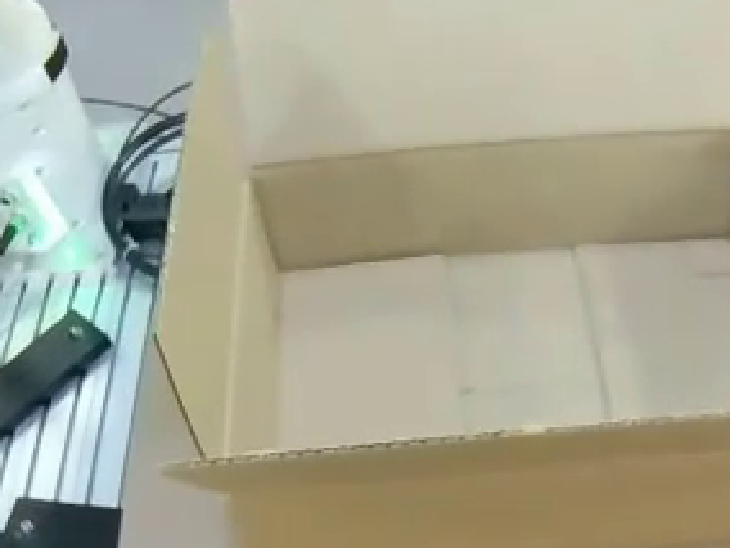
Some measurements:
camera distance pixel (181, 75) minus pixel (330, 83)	191 cm
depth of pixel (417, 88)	60 cm
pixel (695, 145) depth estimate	61 cm
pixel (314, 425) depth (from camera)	59 cm
